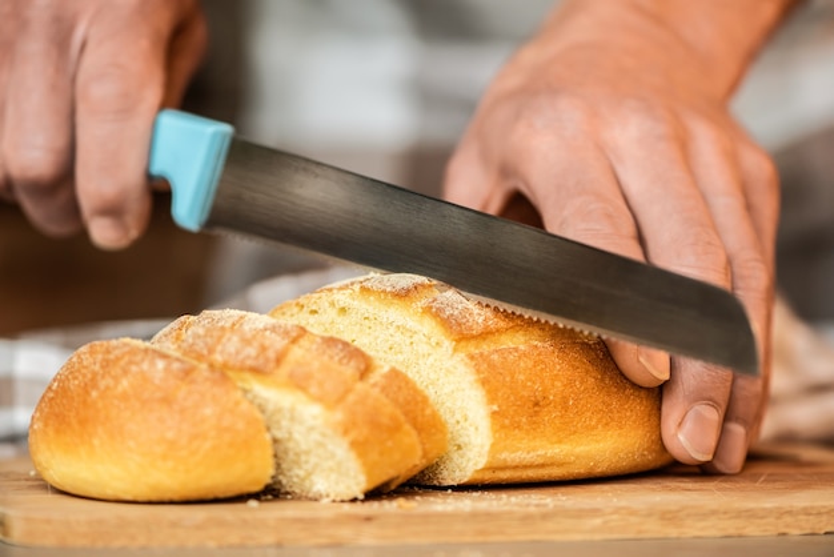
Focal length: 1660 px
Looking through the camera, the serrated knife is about 54.5 centimetres away.
